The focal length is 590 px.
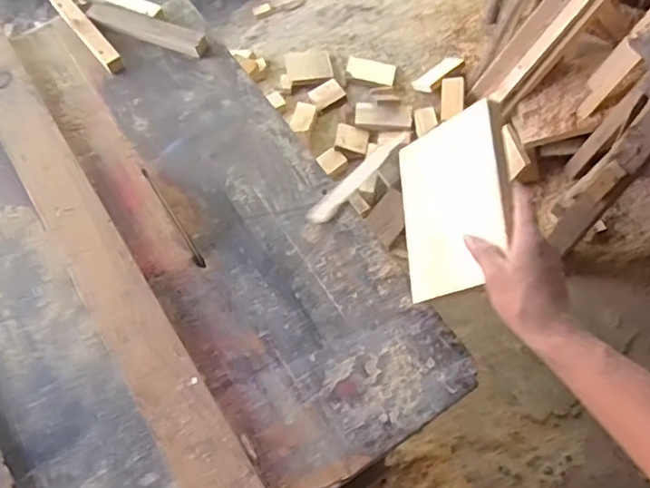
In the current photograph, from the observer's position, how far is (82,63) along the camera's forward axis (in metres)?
0.885

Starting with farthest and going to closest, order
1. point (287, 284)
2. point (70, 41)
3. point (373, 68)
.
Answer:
point (373, 68) → point (70, 41) → point (287, 284)

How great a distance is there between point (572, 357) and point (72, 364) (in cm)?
53.8

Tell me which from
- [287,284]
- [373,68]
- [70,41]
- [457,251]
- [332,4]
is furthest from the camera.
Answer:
[332,4]

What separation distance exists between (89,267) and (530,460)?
3.824 ft

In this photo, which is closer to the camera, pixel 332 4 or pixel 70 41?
pixel 70 41

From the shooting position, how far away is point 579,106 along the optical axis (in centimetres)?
165.0

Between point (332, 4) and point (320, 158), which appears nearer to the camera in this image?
point (320, 158)

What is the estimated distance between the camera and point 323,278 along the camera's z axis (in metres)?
0.709

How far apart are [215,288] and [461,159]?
326 mm

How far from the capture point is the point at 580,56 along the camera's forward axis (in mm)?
1675

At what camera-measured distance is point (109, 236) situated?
0.733m

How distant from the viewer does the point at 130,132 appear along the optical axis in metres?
0.820

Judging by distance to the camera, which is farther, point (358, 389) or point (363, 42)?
point (363, 42)

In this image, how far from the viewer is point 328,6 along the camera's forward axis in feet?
7.366

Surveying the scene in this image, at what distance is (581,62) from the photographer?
5.506 ft

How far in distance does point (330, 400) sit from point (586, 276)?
131.3cm

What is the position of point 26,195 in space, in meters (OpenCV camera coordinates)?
(-0.394, -0.064, 0.777)

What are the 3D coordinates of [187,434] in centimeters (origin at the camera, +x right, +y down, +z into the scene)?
(-14.6, 20.3, 62.5)

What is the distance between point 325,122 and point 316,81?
0.173m

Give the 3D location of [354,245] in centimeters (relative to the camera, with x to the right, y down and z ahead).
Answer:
(3.6, 0.2, 72.5)

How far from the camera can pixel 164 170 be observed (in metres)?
0.791

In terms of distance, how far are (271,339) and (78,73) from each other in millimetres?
512
